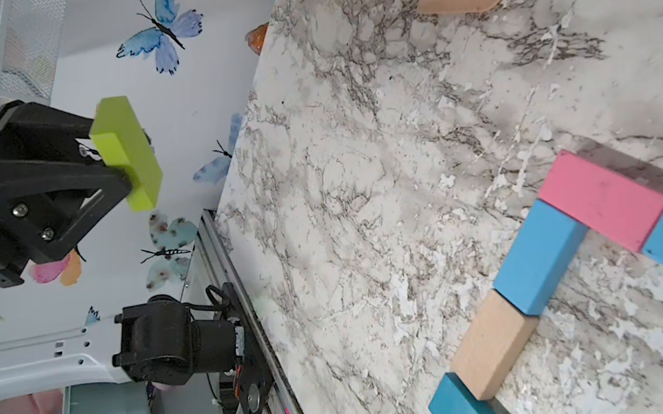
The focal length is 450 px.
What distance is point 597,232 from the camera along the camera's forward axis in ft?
0.810

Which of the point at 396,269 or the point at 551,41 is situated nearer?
the point at 551,41

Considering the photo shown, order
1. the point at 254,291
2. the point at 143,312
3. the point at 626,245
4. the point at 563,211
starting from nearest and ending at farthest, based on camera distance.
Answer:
the point at 626,245 → the point at 563,211 → the point at 143,312 → the point at 254,291

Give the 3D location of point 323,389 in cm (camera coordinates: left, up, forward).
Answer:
(0.8, -16.7, 44.4)

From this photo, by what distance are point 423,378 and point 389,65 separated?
0.258 metres

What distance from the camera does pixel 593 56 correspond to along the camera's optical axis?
0.261 metres

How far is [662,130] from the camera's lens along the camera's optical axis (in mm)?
226

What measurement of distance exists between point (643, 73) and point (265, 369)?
45.5 centimetres

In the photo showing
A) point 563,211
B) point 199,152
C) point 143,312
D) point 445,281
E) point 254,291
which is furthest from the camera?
point 199,152

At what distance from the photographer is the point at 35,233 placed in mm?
243

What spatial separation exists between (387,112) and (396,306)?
0.537 feet

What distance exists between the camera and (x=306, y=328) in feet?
1.592

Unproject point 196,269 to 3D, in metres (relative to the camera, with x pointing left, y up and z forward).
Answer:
(0.245, -0.105, 0.815)

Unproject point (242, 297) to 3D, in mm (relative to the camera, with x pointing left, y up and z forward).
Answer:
(124, -118, 630)

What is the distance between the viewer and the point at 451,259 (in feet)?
1.081

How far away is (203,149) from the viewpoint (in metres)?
0.793

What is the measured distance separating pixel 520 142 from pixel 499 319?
0.350ft

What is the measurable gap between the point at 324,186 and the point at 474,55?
210 mm

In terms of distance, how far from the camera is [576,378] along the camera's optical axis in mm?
247

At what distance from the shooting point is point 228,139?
0.805 metres

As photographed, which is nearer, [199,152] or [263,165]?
[263,165]

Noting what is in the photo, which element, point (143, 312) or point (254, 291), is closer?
point (143, 312)

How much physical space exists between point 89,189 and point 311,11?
41.4 centimetres
